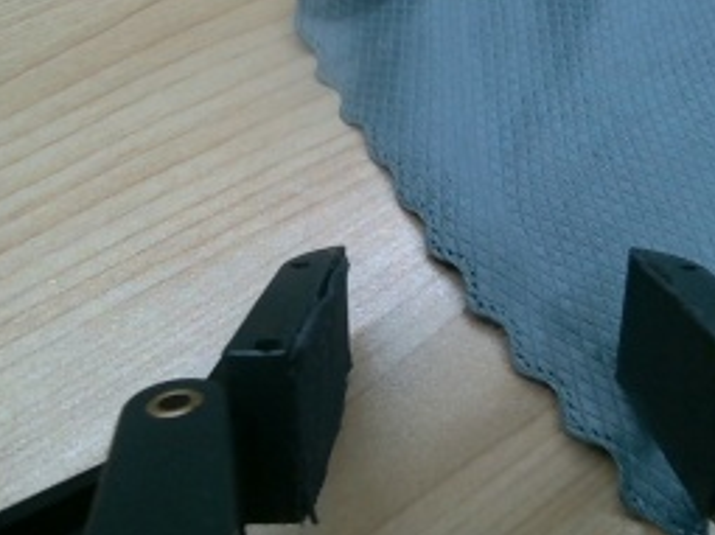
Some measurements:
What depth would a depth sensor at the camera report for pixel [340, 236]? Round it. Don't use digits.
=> twelve centimetres
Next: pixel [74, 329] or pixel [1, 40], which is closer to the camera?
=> pixel [74, 329]
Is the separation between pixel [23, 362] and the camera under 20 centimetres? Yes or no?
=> yes
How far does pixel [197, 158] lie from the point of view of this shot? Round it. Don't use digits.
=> fourteen centimetres
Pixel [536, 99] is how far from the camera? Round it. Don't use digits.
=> twelve centimetres
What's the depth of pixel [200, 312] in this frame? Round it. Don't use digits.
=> twelve centimetres
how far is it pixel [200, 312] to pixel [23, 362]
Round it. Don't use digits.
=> three centimetres
